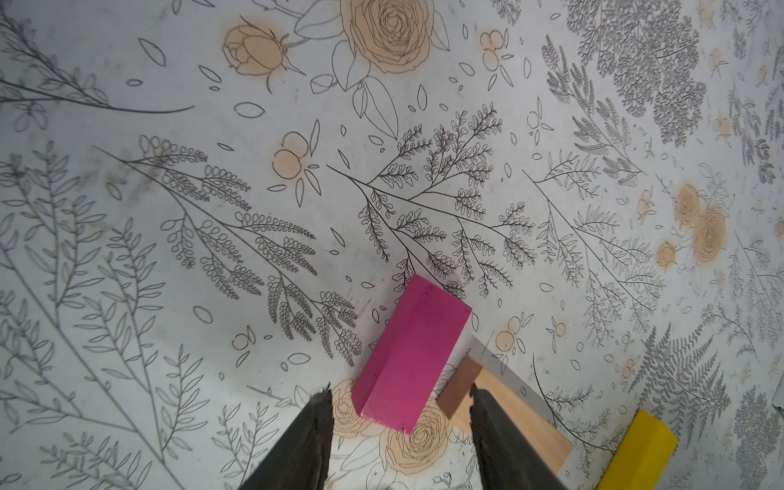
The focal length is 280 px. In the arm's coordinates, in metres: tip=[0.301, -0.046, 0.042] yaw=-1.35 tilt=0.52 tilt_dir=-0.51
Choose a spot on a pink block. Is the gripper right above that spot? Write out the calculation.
Pink block: pixel (413, 352)
Where the gripper would land: (375, 368)
Error right in the picture: about 0.017 m
Error up in the picture: about 0.005 m
Picture right, in the arm's axes = (cos(yaw), sin(yaw)) = (cos(-1.35), sin(-1.35)) = (0.219, -0.976)
Picture up, in the arm's axes = (-sin(yaw), cos(yaw)) = (0.976, 0.219)
Move = error right * picture right + error up * picture up = 0.017 * (0.219, -0.976) + 0.005 * (0.976, 0.219) = (0.009, -0.015) m
Goal = tip + move = (0.301, -0.046) + (0.009, -0.015) = (0.310, -0.061) m
Distance to move = sqrt(0.009^2 + (-0.015)^2) = 0.017 m
Lined up (within 0.02 m)? 0.017 < 0.02, so yes
